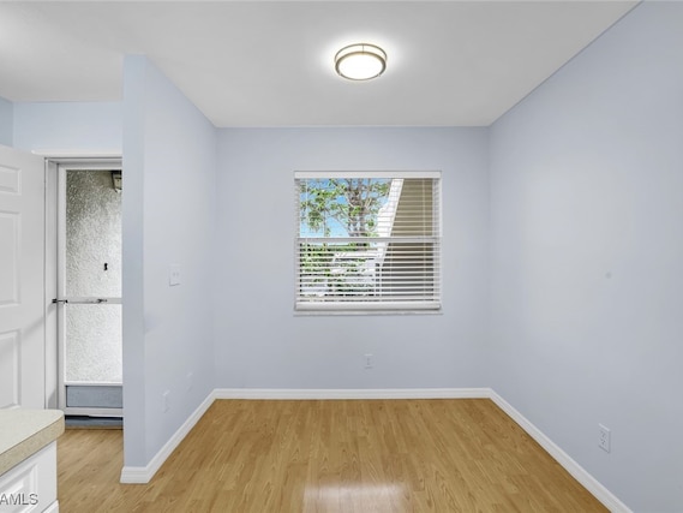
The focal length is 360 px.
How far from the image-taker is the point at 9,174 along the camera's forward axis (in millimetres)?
2509

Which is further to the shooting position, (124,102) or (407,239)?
(407,239)

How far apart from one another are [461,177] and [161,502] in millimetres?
3355

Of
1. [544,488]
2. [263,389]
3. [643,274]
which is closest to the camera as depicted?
[643,274]

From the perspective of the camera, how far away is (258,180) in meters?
3.41

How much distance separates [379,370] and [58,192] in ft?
10.4

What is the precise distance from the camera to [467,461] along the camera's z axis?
2.35m

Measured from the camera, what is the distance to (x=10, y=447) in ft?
2.66

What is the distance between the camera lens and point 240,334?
134 inches

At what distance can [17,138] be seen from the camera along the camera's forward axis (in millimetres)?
2891

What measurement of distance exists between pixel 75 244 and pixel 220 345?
1485 millimetres

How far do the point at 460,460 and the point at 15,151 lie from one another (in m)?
3.78

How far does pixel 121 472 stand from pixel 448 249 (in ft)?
9.93

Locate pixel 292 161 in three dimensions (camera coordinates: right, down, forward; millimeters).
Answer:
(-470, -904, 3408)

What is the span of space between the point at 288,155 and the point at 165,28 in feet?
5.16

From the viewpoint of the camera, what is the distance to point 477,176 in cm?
345

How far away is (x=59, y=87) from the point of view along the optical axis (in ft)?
8.66

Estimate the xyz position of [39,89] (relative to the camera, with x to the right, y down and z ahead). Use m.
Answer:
(-2.28, -1.26, 2.68)

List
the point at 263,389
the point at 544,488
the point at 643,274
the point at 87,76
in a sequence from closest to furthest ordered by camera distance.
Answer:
the point at 643,274 → the point at 544,488 → the point at 87,76 → the point at 263,389

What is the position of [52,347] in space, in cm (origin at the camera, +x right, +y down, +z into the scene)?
(-233, 73, 286)

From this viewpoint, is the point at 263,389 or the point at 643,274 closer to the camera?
the point at 643,274

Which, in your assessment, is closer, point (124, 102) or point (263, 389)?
point (124, 102)

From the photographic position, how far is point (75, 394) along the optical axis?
294 cm
